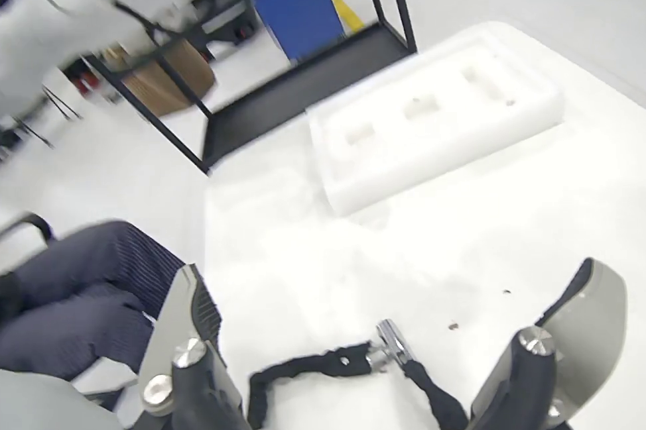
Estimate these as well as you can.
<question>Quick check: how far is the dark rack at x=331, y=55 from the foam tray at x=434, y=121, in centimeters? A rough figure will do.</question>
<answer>87 centimeters</answer>
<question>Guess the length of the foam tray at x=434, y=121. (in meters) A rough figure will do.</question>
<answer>0.31 meters</answer>
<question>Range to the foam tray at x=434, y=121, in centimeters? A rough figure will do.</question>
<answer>40 centimeters</answer>
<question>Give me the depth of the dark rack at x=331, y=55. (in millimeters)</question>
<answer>1079 millimeters</answer>
